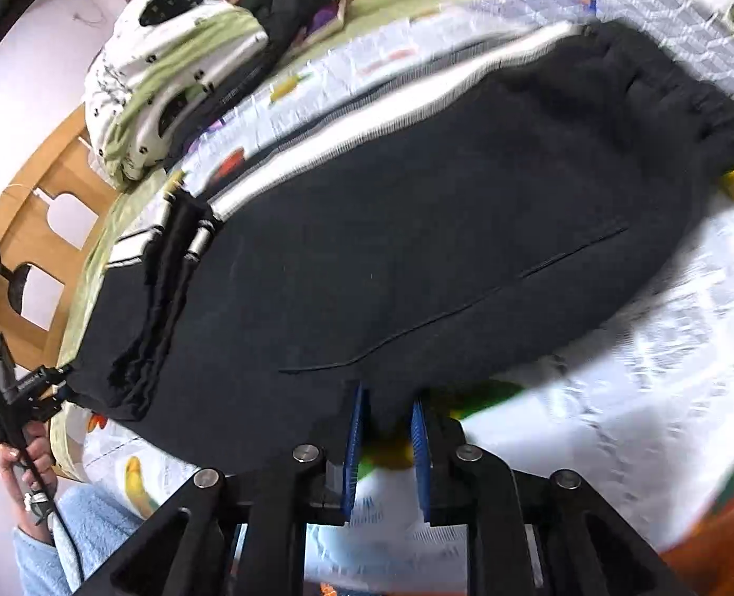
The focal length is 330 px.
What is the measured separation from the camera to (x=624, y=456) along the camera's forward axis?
7.9 centimetres

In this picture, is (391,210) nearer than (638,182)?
No

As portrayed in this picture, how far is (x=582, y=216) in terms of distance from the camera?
11.0 centimetres

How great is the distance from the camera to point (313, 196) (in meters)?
0.214

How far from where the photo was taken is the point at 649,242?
8.9 centimetres

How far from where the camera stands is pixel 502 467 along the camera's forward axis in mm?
67

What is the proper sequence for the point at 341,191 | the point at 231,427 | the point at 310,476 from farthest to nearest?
the point at 341,191
the point at 231,427
the point at 310,476

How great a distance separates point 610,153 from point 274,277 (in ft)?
0.651

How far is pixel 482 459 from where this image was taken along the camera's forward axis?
7.1cm

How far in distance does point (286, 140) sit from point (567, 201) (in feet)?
0.818

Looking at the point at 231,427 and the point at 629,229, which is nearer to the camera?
the point at 629,229

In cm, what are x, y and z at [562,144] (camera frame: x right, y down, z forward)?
(9.6, -7.8, 12.8)

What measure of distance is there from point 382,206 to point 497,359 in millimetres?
108

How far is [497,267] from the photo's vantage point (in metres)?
0.124

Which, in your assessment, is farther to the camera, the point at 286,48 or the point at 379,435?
the point at 286,48

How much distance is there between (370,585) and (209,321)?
0.611 feet

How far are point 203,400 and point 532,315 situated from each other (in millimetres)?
180

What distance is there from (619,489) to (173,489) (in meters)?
0.252

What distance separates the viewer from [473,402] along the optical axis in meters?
0.117

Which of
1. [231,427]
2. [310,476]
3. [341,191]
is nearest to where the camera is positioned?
[310,476]

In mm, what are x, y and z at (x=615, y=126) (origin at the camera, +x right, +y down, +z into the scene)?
(117, -84, 106)

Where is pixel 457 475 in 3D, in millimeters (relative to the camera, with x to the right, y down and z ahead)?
(22, 44, 70)

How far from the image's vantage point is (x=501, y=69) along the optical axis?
160mm
